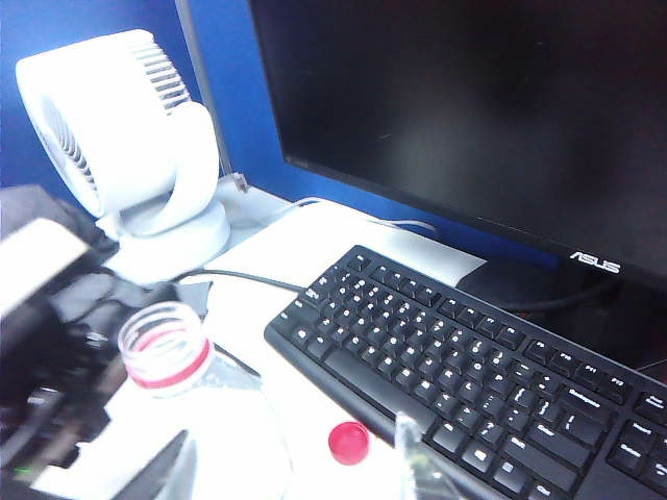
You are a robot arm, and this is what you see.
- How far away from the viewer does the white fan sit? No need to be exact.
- Estimated at 53 cm.
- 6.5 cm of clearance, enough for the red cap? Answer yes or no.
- Yes.
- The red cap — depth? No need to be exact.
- The camera is 37 cm from the red cap.
